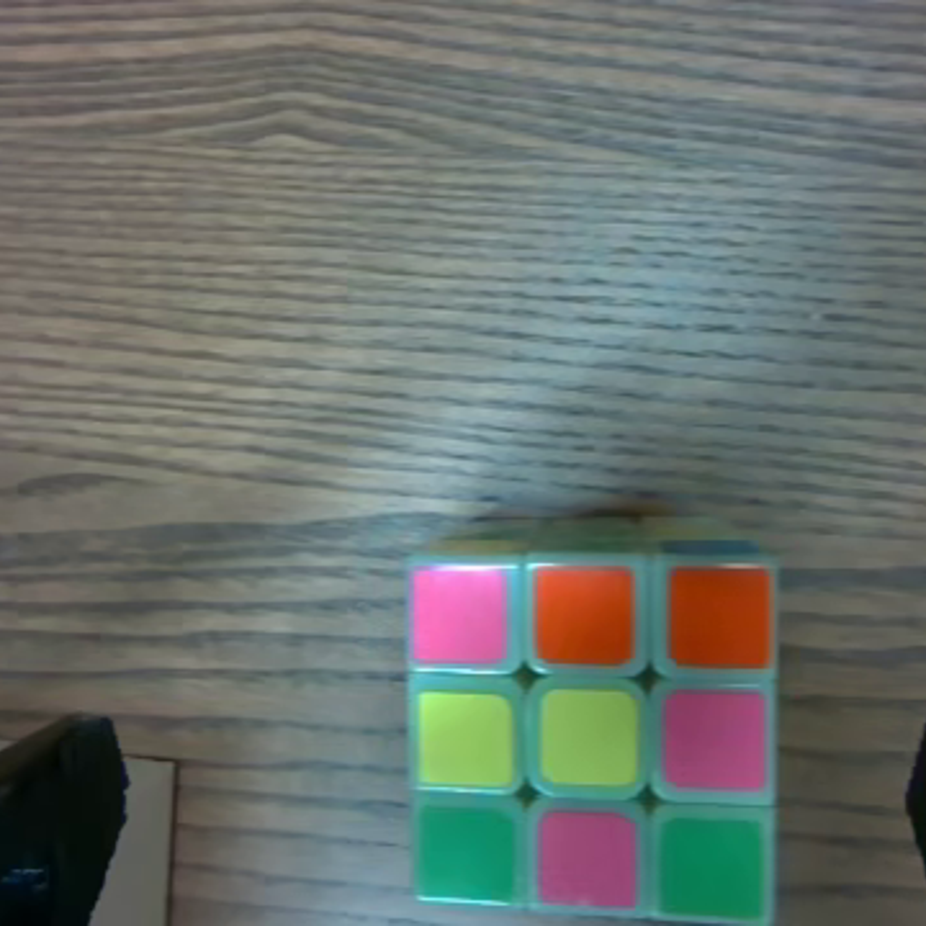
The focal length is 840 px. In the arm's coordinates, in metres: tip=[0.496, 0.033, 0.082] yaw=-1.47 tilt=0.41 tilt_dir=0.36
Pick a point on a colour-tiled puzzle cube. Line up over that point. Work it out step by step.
Colour-tiled puzzle cube: pixel (590, 618)
Where the gripper would land: (527, 684)
Error right in the picture ~ 0.010 m
Error up in the picture ~ 0.011 m
Picture right, in the arm's axes = (cos(yaw), sin(yaw)) = (cos(-1.47), sin(-1.47)) = (0.101, -0.995)
Picture up, in the arm's axes = (-sin(yaw), cos(yaw)) = (0.995, 0.101)
Move = error right * picture right + error up * picture up = 0.010 * (0.101, -0.995) + 0.011 * (0.995, 0.101) = (0.012, -0.009) m
New position = tip + move = (0.496, 0.033) + (0.012, -0.009) = (0.508, 0.024) m
Distance to move = sqrt(0.012**2 + (-0.009)**2) = 0.015 m
Lined up to begin with (within 0.02 m)? 0.015 < 0.02, so yes
